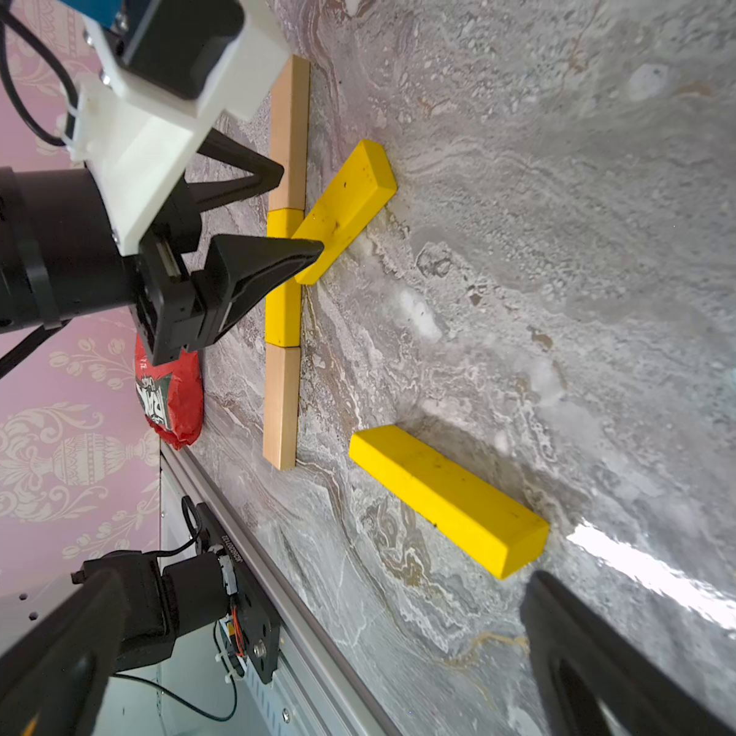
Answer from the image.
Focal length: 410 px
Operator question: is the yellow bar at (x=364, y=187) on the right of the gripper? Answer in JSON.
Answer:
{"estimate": true}
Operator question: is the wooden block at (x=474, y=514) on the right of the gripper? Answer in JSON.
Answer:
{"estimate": true}
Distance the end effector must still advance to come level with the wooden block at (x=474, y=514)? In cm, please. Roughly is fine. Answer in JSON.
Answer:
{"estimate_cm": 6}
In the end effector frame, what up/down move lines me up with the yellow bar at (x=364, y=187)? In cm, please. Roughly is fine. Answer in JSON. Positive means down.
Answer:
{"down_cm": -7}
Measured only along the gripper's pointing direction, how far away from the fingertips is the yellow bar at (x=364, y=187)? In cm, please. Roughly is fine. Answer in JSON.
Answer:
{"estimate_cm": 17}
